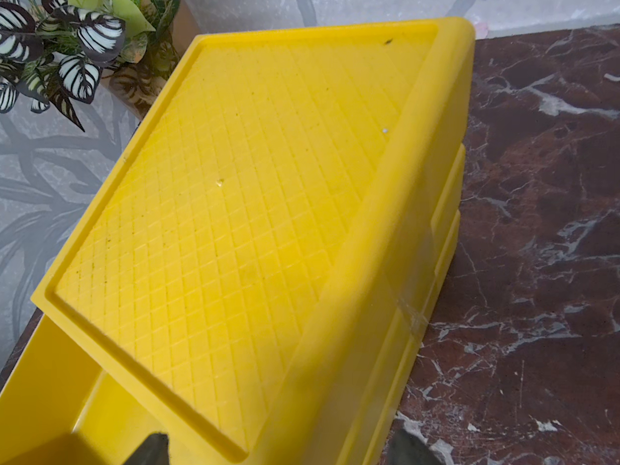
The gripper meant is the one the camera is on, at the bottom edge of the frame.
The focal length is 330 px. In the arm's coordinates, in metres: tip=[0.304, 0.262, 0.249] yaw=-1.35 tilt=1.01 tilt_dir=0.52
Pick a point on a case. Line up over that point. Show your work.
Case: at (240, 205)
Going straight down, the gripper lands at: (307, 448)
Offset right in the image ≈ -0.029 m
Offset up in the image ≈ 0.099 m
Image right, in the arm's axes = (cos(yaw), sin(yaw)) = (cos(-1.35), sin(-1.35)) = (0.219, -0.976)
Image up, in the arm's axes = (-sin(yaw), cos(yaw)) = (0.976, 0.219)
Move = offset right × image right + offset up × image up = -0.029 × (0.219, -0.976) + 0.099 × (0.976, 0.219) = (0.090, 0.050) m
Target = tip + move = (0.304, 0.262) + (0.090, 0.050) = (0.394, 0.312) m
Length of the move = √(0.090² + 0.050²) = 0.103 m
Lined up to begin with (within 0.02 m)? 0.103 ≥ 0.02, so no
